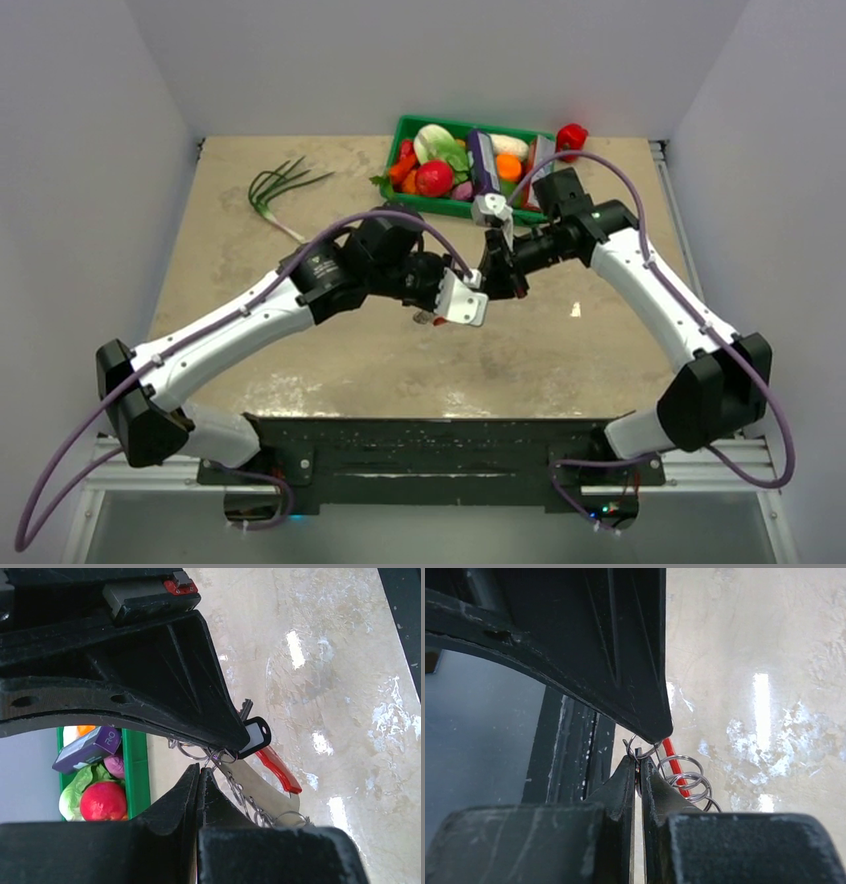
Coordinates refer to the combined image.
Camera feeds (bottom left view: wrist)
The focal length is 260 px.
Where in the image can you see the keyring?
[212,758]

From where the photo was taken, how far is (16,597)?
0.250 ft

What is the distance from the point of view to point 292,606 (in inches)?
14.43

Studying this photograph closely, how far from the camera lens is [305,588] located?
0.356m

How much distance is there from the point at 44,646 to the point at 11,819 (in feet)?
1.982

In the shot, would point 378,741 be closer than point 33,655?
No

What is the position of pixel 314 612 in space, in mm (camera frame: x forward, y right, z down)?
(351, 137, -159)

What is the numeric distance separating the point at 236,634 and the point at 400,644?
0.224m

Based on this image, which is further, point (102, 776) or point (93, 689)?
point (102, 776)

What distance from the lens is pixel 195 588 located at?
0.129 meters

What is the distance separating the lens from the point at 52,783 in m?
0.595

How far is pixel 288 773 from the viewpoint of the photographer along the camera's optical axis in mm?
206

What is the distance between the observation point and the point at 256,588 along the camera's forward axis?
0.394 m

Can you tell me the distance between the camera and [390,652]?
12.05 inches

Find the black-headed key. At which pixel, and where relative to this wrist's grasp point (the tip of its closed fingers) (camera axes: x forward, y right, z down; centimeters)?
(254, 735), offset (2.2, 3.4, -1.9)

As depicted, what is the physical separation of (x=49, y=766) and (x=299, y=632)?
0.604 m

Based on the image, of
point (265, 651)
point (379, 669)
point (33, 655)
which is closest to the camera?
point (33, 655)

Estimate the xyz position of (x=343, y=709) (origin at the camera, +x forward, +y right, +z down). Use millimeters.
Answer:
(334, 169, -24)

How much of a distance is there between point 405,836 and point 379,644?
9.18 inches

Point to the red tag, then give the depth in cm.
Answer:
(279, 770), 20.3 cm
